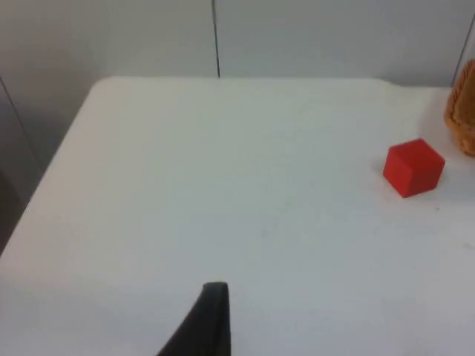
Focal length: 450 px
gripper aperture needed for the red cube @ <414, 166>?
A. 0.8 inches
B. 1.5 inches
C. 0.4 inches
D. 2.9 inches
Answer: D
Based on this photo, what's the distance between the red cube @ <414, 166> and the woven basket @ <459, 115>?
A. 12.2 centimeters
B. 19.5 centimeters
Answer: A
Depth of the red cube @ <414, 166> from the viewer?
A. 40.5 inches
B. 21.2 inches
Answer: B
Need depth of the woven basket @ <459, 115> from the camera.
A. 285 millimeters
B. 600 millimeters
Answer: B
